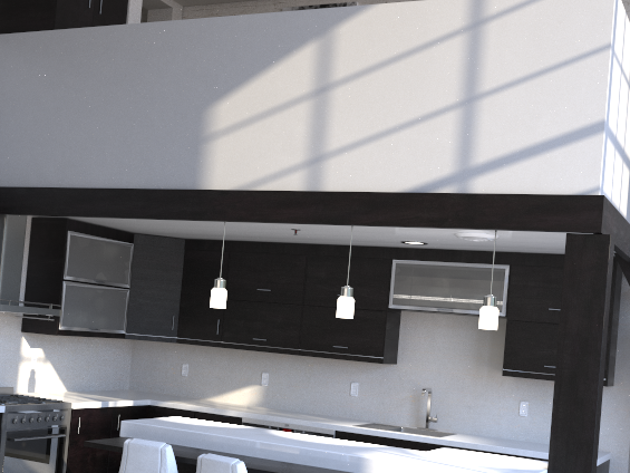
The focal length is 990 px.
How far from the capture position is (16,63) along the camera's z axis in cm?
696

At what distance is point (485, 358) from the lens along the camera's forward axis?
25.3ft

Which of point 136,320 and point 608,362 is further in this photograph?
point 136,320

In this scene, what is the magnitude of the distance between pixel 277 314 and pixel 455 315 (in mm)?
1435

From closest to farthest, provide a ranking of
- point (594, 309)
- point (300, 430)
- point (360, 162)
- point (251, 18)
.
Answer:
point (594, 309), point (360, 162), point (251, 18), point (300, 430)

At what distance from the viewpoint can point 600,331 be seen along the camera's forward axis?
5.16 meters

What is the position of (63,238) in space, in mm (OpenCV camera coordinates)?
(-1946, 10, 7538)

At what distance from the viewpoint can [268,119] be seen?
609cm

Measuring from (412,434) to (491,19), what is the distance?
121 inches

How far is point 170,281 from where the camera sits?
334 inches

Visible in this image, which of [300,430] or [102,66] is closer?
[102,66]

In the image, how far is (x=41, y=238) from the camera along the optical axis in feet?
25.0

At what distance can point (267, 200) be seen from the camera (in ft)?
19.7

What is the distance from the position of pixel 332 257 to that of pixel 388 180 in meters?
2.32

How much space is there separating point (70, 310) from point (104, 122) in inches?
69.1

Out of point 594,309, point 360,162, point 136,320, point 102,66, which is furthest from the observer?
point 136,320

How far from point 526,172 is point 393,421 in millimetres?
3155

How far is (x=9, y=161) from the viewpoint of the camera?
22.6 feet

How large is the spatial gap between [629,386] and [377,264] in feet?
6.72

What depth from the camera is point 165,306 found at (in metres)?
8.45

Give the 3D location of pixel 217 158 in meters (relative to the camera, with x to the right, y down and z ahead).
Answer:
(-0.61, -0.48, 6.20)

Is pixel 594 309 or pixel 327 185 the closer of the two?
pixel 594 309

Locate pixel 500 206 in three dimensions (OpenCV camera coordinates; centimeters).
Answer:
(99, -15, 543)
